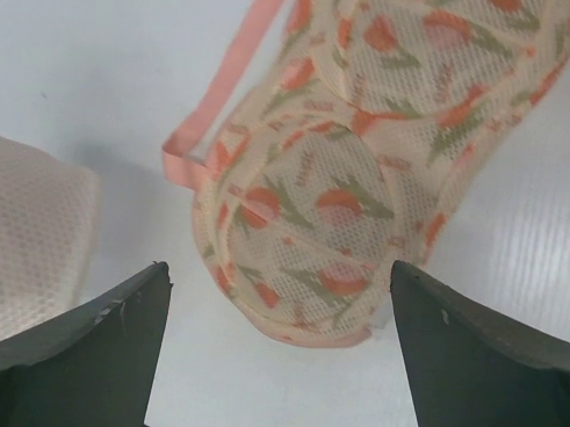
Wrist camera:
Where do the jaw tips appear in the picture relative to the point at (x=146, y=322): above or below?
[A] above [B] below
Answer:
[A] above
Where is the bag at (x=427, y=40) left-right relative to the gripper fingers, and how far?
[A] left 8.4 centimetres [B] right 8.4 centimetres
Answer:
[B] right 8.4 centimetres
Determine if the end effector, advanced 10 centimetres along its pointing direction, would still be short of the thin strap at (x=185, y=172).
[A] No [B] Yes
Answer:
[B] Yes
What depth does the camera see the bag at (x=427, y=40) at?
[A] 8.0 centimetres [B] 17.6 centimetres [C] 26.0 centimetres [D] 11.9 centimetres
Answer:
[C] 26.0 centimetres
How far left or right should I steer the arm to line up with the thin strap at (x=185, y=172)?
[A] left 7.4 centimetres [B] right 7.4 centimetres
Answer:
[A] left 7.4 centimetres
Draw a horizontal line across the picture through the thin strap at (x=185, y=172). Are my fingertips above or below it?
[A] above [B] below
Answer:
[B] below
